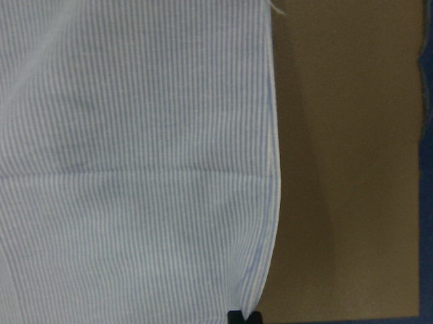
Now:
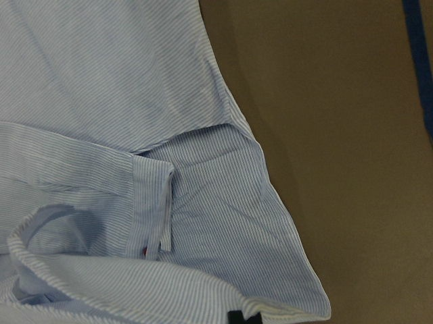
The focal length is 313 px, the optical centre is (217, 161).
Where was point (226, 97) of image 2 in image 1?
out of view
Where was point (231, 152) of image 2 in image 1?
out of view
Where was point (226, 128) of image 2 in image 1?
out of view
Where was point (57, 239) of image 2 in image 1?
out of view
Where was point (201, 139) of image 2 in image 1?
out of view
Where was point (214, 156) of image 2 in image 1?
out of view
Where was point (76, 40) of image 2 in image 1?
out of view
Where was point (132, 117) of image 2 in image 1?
out of view
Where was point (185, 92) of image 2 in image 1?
out of view
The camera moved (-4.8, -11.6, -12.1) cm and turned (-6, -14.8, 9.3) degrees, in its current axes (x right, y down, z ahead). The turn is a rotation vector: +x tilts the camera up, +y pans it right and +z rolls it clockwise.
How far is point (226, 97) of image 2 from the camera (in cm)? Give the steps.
Match in image 1: out of view, so can't triangulate
Depth: about 25.7 cm
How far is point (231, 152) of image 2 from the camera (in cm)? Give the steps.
Match in image 1: out of view, so can't triangulate
Depth: about 27.1 cm
